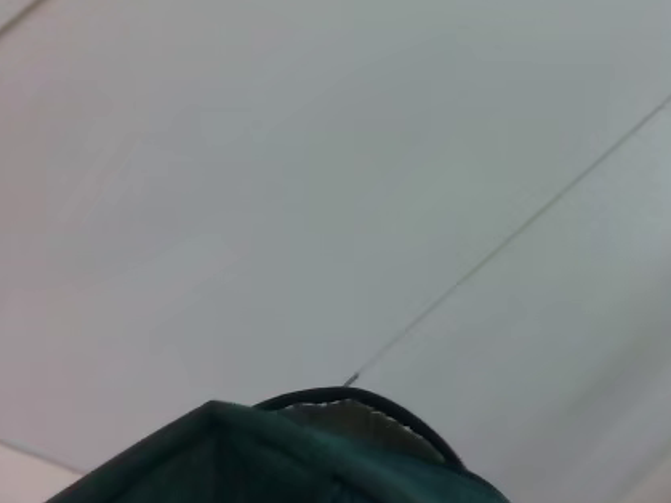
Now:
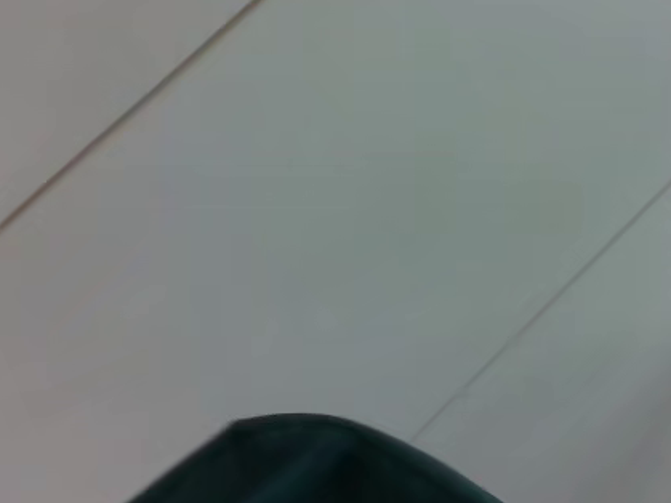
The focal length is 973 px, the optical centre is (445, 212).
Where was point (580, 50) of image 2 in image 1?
out of view
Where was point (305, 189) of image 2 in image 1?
[280, 77]
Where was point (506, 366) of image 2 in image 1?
[486, 282]
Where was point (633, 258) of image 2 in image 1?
[626, 177]
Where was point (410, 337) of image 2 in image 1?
[387, 246]
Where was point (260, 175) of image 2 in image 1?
[230, 57]
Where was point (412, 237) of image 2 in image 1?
[396, 140]
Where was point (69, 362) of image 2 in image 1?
[9, 252]
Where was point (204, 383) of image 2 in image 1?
[161, 283]
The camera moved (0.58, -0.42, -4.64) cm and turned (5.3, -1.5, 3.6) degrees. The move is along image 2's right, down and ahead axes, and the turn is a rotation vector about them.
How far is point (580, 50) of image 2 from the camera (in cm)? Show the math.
Match in image 1: out of view, so can't triangulate
Depth by eye ≈ 58.9 cm
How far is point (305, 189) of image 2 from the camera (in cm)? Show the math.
Match in image 1: (280, 77)
Lens distortion: small
Corrected for the turn = (280, 77) rotated by (-5.3, 1.5, -3.6) degrees = (302, 178)
Disparity in y = 178 − 189 = -11 px
Pixels from centre = 178 − 212 = -34 px
Depth = (focal length × move down − pixels from centre × move ahead) / disparity = (973 × (-0.42) − (-34) × (-4.64)) / (-11) = (-408.66 − 157.76) / (-11) = -566.42 / (-11) = 51.5 cm
